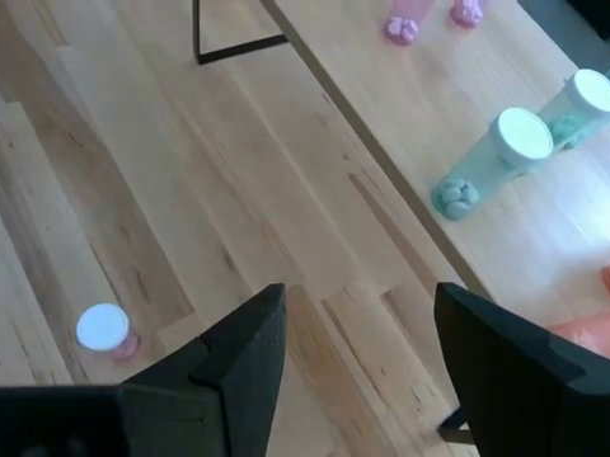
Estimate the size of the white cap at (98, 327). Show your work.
Physical size ≈ 2.7 cm
Endpoints: (76, 327), (128, 327)
Size in pixels = 128 − 76 = 52 px
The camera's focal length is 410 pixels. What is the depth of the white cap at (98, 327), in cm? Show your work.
Depth = focal length × physical size ÷ size in pixels = 410 × 2.7 ÷ 52 = 21.3 cm
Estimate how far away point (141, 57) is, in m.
0.385
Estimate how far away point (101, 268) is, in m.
0.301
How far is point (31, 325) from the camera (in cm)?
27.4
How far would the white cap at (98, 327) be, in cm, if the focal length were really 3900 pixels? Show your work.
Depth = focal length × physical size ÷ size in pixels = 3900 × 2.7 ÷ 52 = 202.5 cm
